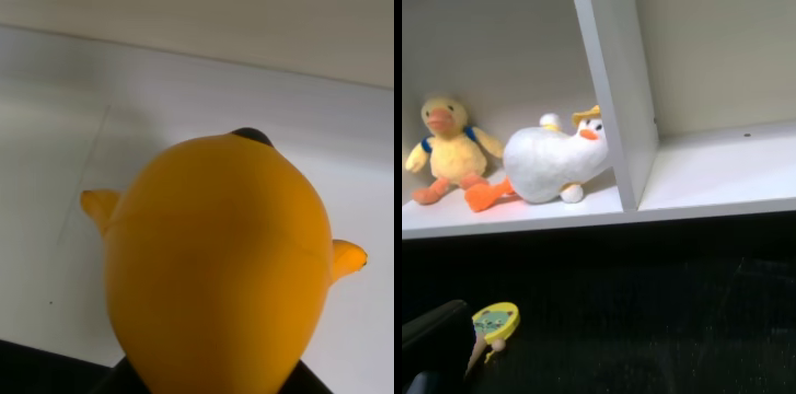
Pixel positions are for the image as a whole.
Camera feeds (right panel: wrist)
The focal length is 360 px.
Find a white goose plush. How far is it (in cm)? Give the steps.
Pixel: (553, 162)
Edge pixels: (530, 128), (541, 201)
Span in pixels = sqrt((541 - 530)^2 + (201 - 128)^2) = 74 px
True span ≈ 7.4 cm
Distance = focal length * true span / span in pixels = 360 * 7.4 / 74 = 36.0 cm
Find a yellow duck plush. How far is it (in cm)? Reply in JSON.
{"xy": [448, 148], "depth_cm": 43.7}
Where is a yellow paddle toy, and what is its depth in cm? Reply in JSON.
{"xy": [493, 325], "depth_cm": 33.3}
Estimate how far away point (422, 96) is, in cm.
47.6
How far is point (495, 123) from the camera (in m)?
0.482
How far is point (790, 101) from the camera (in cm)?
45.7
